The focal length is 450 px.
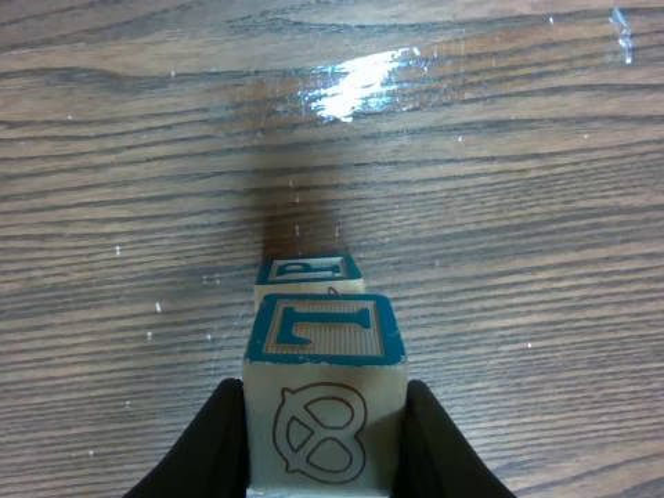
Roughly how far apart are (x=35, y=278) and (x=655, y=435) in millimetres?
230

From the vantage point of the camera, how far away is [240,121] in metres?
0.139

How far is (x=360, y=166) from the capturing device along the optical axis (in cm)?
14.5

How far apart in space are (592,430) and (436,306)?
0.262ft

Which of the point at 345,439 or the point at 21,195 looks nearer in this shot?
the point at 345,439

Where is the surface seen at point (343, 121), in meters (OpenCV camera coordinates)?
(0.004, -0.040, 0.141)

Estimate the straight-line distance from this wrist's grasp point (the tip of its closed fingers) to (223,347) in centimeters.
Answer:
6.7

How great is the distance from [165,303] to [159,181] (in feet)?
0.134

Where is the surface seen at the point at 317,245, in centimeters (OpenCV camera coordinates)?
(-0.5, -0.1, 14.9)

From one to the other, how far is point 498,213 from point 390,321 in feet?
0.246

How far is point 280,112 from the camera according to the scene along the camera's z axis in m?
0.139

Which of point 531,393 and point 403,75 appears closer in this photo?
point 403,75

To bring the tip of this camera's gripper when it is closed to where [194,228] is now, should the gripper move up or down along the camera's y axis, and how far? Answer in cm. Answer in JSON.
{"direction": "up", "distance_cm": 4.0}

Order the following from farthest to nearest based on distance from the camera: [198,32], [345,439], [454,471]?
1. [198,32]
2. [345,439]
3. [454,471]

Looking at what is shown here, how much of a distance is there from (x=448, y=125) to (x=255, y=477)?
0.114 metres

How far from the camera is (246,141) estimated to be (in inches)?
5.52

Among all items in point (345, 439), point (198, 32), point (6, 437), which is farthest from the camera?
point (6, 437)

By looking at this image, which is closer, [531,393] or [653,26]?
[653,26]

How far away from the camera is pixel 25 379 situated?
150mm

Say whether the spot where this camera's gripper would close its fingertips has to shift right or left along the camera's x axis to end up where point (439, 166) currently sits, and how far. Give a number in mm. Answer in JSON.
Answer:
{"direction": "right", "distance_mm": 40}

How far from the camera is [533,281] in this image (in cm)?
15.7

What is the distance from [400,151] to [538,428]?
115 millimetres

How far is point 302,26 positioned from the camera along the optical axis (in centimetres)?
13.5

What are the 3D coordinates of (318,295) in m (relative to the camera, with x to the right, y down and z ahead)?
(-0.003, 0.011, 0.106)

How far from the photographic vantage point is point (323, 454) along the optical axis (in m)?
0.085

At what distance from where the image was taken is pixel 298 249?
149 mm

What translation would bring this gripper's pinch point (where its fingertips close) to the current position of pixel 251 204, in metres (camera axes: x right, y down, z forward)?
(-0.021, -0.048, 0.049)
